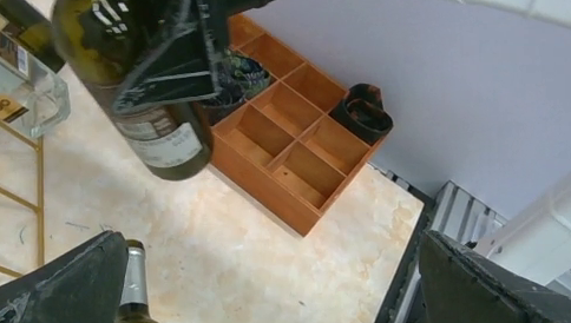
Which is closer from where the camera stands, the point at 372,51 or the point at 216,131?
the point at 216,131

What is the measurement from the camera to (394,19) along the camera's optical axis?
0.738 m

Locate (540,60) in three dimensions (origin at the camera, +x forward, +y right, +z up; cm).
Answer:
(68.0, 33.5, 13.2)

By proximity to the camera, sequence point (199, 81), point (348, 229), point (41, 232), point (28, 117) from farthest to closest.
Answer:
point (348, 229) → point (28, 117) → point (41, 232) → point (199, 81)

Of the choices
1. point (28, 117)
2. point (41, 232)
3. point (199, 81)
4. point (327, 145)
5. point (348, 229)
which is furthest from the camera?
point (327, 145)

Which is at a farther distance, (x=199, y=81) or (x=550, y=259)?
(x=550, y=259)

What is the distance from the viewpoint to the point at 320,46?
811 mm

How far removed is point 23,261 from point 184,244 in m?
0.166

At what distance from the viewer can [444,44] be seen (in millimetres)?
724

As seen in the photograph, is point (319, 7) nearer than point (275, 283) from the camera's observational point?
No

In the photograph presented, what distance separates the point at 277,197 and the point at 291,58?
0.938 feet

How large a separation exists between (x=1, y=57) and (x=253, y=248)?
0.336m

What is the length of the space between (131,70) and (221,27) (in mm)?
71

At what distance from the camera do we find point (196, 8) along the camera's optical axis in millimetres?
323

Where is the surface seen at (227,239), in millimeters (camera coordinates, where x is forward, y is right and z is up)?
(599, -69, -93)

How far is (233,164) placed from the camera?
0.648 meters

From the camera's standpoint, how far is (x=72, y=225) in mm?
532

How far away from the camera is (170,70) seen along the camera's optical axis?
0.359 m

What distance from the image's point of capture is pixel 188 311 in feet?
1.704

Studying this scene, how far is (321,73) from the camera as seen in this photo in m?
0.821

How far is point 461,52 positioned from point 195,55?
0.483 metres

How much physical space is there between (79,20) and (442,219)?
1.974 ft

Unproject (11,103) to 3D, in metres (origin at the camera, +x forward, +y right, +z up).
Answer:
(0.529, -0.289, 0.062)
